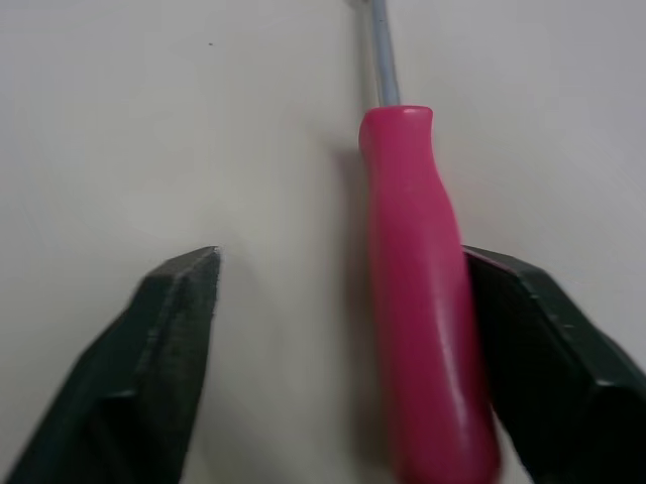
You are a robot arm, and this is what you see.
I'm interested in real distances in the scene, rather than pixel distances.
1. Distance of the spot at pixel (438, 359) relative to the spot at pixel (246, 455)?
About 0.044 metres.
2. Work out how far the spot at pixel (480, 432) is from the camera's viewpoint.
The depth is 0.070 metres.
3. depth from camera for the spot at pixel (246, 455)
It's about 0.082 metres away.
